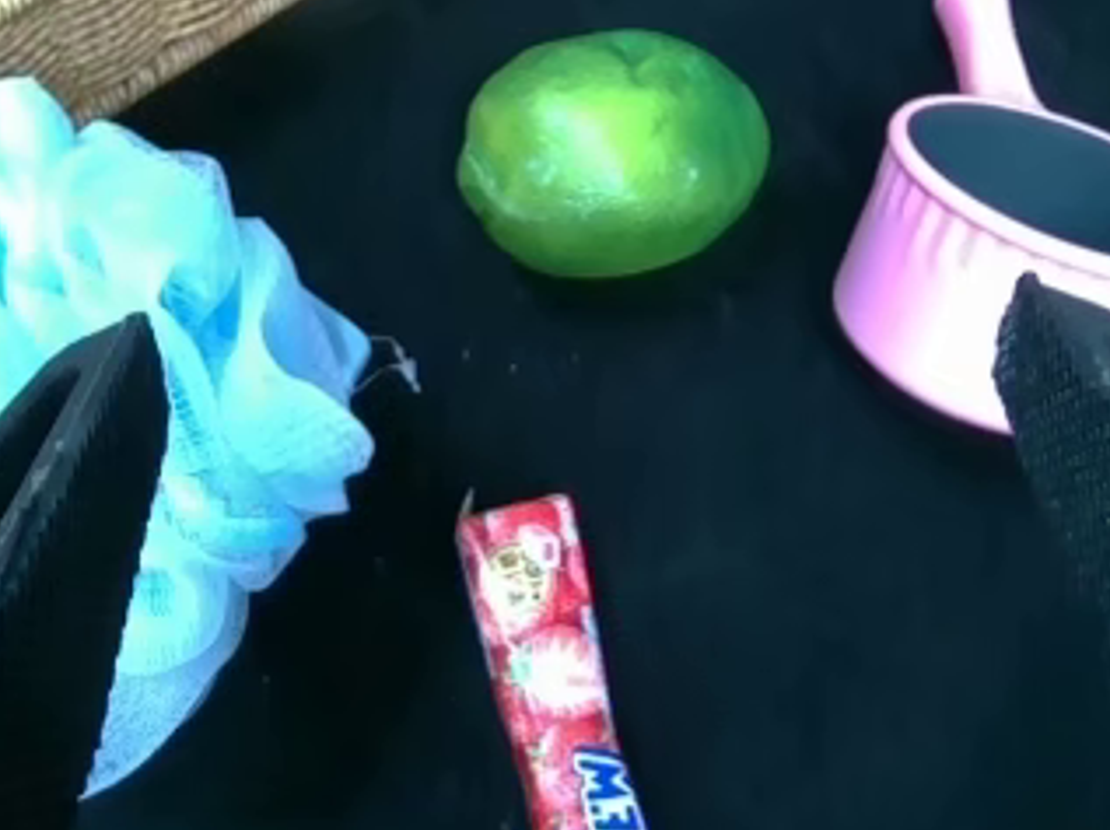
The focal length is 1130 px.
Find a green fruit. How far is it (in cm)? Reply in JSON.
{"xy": [618, 131], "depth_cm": 27.4}
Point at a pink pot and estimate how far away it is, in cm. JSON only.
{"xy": [1020, 162], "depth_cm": 30.7}
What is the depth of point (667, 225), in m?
0.283
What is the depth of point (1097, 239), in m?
0.300
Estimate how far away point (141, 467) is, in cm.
11.5
